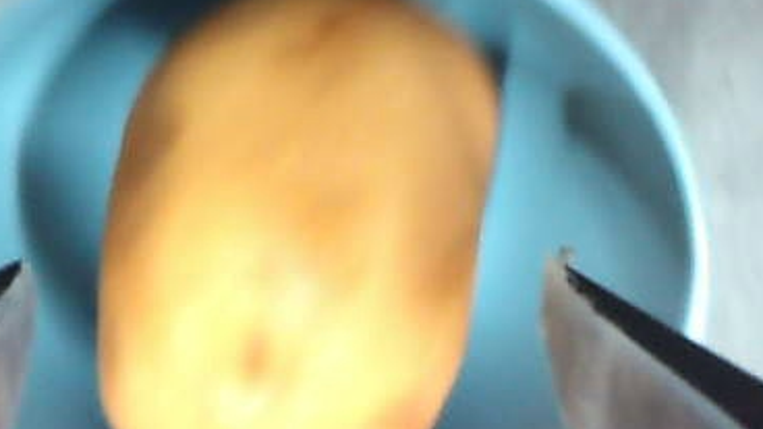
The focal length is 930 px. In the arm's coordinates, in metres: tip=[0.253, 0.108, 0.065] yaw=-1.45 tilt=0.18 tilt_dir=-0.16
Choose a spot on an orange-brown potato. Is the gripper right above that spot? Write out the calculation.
Orange-brown potato: at (299, 241)
Spot straight below the gripper: (301, 285)
Error right in the picture ≈ 0.000 m
Error up in the picture ≈ 0.006 m
Picture right, in the arm's axes = (cos(yaw), sin(yaw)) = (cos(-1.45), sin(-1.45)) = (0.121, -0.993)
Picture up, in the arm's axes = (-sin(yaw), cos(yaw)) = (0.993, 0.121)
Move = error right × picture right + error up × picture up = 0.000 × (0.121, -0.993) + 0.006 × (0.993, 0.121) = (0.006, 0.001) m
Goal = tip + move = (0.253, 0.108) + (0.006, 0.001) = (0.259, 0.109) m
Distance to move = √(0.006² + 0.001²) = 0.006 m
Lined up (within 0.02 m)? 0.006 < 0.02, so yes
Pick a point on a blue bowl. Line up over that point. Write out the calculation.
Blue bowl: at (616, 127)
Spot straight below the gripper: (301, 285)
Error right in the picture ≈ 0.049 m
Error up in the picture ≈ 0.021 m
Picture right, in the arm's axes = (cos(yaw), sin(yaw)) = (cos(-1.45), sin(-1.45)) = (0.121, -0.993)
Picture up, in the arm's axes = (-sin(yaw), cos(yaw)) = (0.993, 0.121)
Move = error right × picture right + error up × picture up = 0.049 × (0.121, -0.993) + 0.021 × (0.993, 0.121) = (0.027, -0.046) m
Goal = tip + move = (0.253, 0.108) + (0.027, -0.046) = (0.280, 0.062) m
Distance to move = √(0.027² + (-0.046)²) = 0.053 m
Lined up to begin with (within 0.02 m)? 0.053 ≥ 0.02, so no
